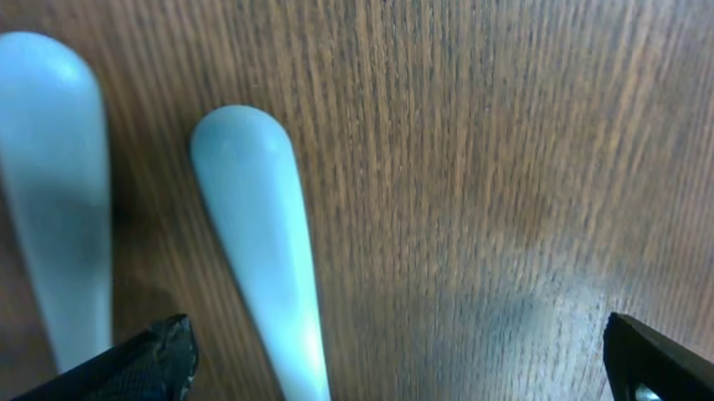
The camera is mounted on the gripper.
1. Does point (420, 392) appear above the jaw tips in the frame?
No
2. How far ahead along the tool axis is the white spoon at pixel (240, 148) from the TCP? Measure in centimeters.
0.9 centimeters
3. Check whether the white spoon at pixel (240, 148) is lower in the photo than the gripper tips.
No
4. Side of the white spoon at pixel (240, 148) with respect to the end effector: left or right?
Left
